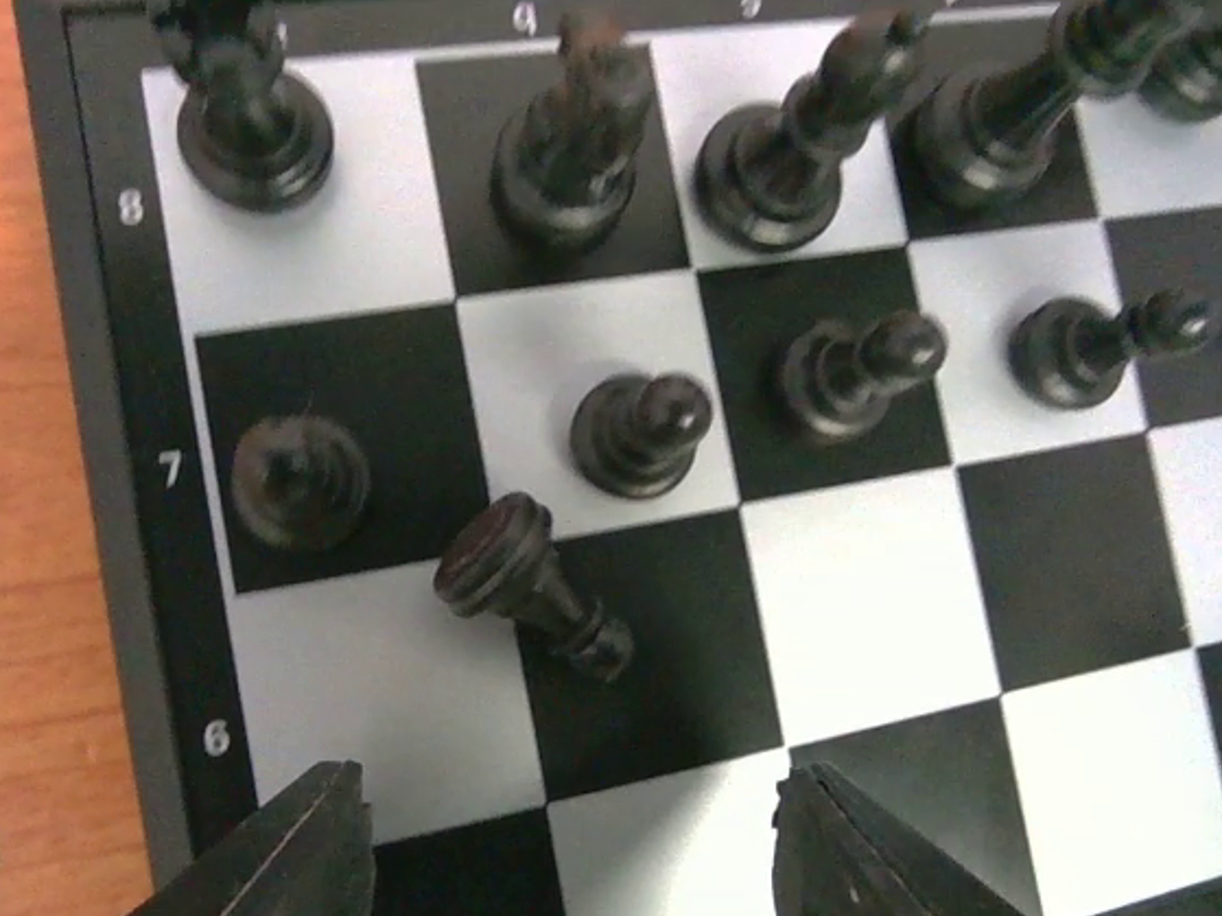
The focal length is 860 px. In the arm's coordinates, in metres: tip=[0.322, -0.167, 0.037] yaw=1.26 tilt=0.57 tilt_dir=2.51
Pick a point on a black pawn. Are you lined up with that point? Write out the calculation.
Black pawn: pixel (499, 569)
Spot straight below the gripper: (561, 801)
Gap right in the image ≈ -0.010 m
Gap up in the image ≈ 0.027 m
Image right, in the arm's axes = (cos(yaw), sin(yaw)) = (cos(1.26), sin(1.26)) = (0.306, 0.952)
Image up, in the arm's axes = (-sin(yaw), cos(yaw)) = (-0.952, 0.306)
Move = gap right × image right + gap up × image up = -0.010 × (0.306, 0.952) + 0.027 × (-0.952, 0.306) = (-0.029, -0.001) m
New position = tip + move = (0.322, -0.167) + (-0.029, -0.001) = (0.293, -0.168) m
Distance to move = √((-0.029)² + (-0.001)²) = 0.029 m
Lined up (within 0.02 m)? 0.029 ≥ 0.02, so no
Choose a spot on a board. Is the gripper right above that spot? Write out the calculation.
Board: pixel (991, 604)
Spot straight below the gripper: (561, 801)
Gap right in the image ≈ 0.060 m
Gap up in the image ≈ 0.023 m
Image right, in the arm's axes = (cos(yaw), sin(yaw)) = (cos(1.26), sin(1.26)) = (0.306, 0.952)
Image up, in the arm's axes = (-sin(yaw), cos(yaw)) = (-0.952, 0.306)
Move = gap right × image right + gap up × image up = 0.060 × (0.306, 0.952) + 0.023 × (-0.952, 0.306) = (-0.004, 0.064) m
New position = tip + move = (0.322, -0.167) + (-0.004, 0.064) = (0.318, -0.103) m
Distance to move = √((-0.004)² + 0.064²) = 0.064 m
Lined up (within 0.02 m)? 0.064 ≥ 0.02, so no
